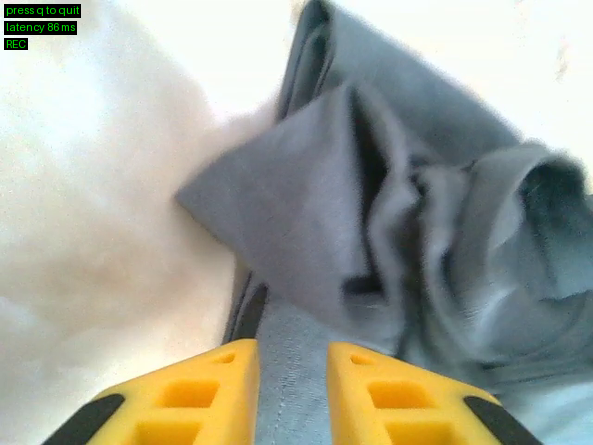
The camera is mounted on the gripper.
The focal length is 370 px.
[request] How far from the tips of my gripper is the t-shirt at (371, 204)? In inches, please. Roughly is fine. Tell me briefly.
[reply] Distance from the fingertips to the t-shirt at (371, 204): 2 inches.
